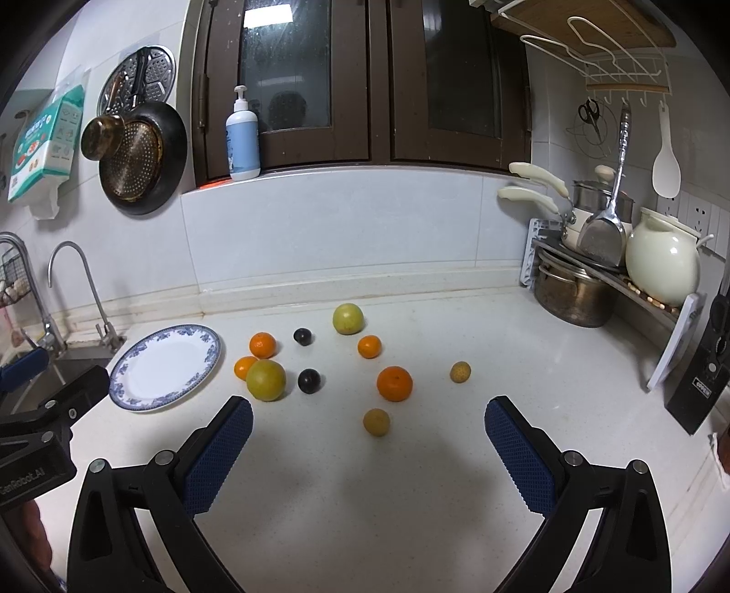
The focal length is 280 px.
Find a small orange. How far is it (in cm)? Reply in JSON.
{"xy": [393, 383], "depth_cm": 30.4}
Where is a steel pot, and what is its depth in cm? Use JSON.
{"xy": [584, 301], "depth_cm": 41.1}
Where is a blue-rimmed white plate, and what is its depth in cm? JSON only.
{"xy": [168, 363], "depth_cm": 36.6}
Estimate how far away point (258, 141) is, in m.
0.414
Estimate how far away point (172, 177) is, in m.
0.365
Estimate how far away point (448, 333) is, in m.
0.439
